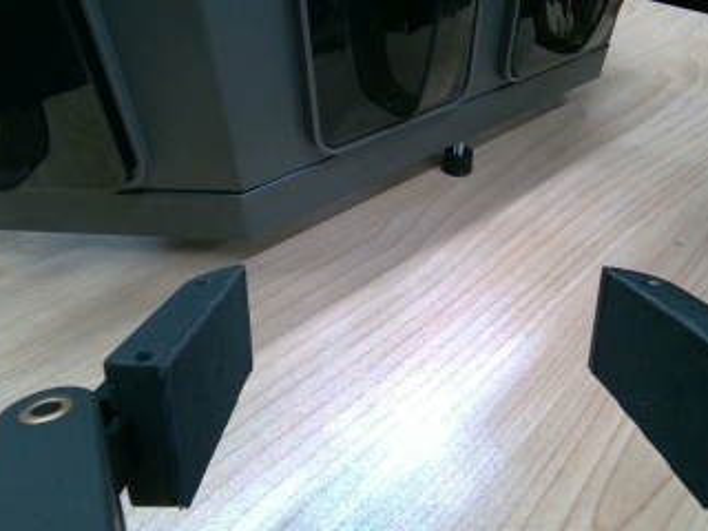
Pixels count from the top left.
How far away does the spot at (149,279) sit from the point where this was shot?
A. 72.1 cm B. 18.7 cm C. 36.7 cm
B
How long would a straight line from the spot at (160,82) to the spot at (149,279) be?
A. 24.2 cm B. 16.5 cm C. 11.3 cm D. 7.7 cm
D
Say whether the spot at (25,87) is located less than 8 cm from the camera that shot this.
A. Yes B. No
B
